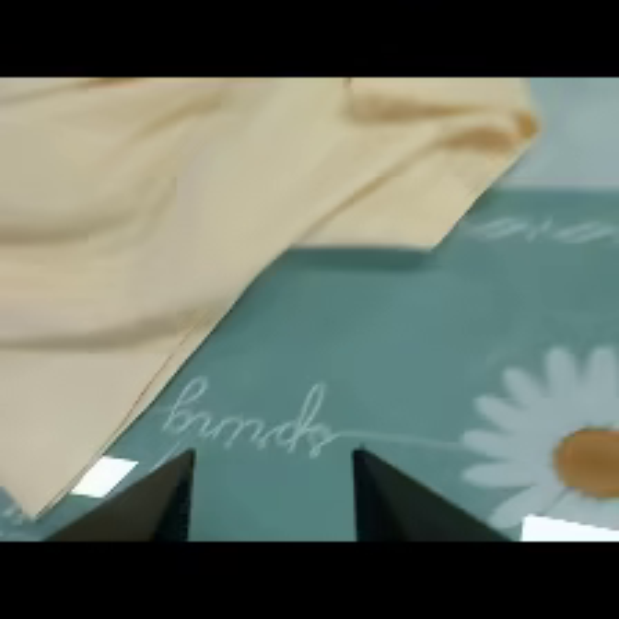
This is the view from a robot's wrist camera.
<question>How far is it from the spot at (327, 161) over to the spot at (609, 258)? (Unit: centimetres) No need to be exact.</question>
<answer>Around 13 cm, point to point.</answer>
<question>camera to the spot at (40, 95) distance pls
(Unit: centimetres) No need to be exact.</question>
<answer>33 cm from the camera.</answer>
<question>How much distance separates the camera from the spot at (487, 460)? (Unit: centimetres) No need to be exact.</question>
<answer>Estimated at 31 cm.</answer>
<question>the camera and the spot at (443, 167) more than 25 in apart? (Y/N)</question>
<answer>N</answer>
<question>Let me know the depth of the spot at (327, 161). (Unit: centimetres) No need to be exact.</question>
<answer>About 30 cm from the camera.</answer>
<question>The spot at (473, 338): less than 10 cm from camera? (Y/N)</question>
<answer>N</answer>
